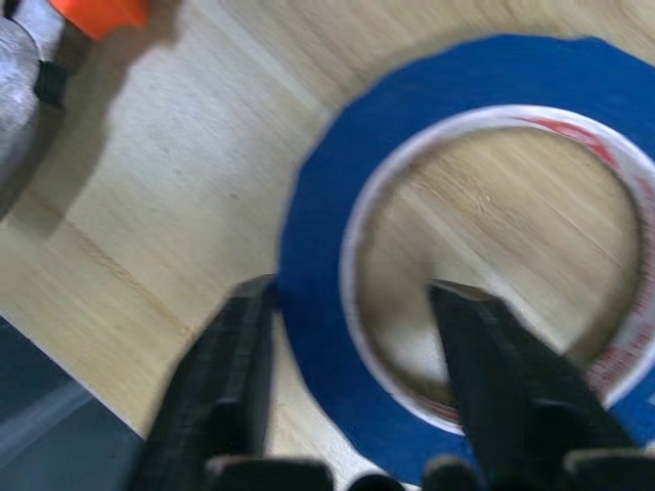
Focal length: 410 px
<question>Please estimate how far the surface at column 447, row 371 lies from the surface at column 628, row 319. [cm] Just the number.</question>
<answer>6.0</answer>
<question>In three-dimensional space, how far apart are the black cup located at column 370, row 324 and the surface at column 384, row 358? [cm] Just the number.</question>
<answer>Not in view</answer>
